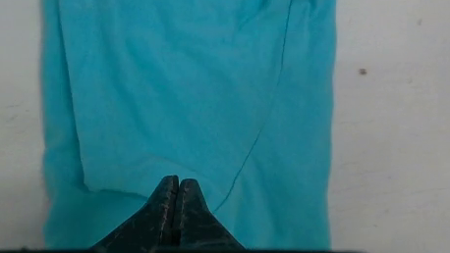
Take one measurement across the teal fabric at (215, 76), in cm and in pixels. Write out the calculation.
Actual size ≈ 19.5 cm
Opposite edges: (42, 76), (331, 76)
Size in the image = 331 − 42 = 289 px
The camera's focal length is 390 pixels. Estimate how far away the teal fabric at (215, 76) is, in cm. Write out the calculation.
Depth = focal length × actual size ÷ size in the image = 390 × 19.5 ÷ 289 = 26.3 cm
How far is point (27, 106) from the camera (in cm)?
22.4
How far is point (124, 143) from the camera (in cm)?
23.4
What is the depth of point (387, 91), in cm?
29.4
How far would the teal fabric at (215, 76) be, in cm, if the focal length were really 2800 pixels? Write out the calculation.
Depth = focal length × actual size ÷ size in the image = 2800 × 19.5 ÷ 289 = 188.9 cm
